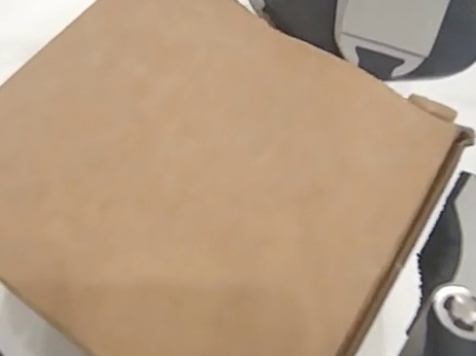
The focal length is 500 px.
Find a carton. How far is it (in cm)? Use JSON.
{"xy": [190, 242], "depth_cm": 8.7}
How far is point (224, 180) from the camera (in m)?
0.09
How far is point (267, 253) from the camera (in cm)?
8.8
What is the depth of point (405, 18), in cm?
9.8
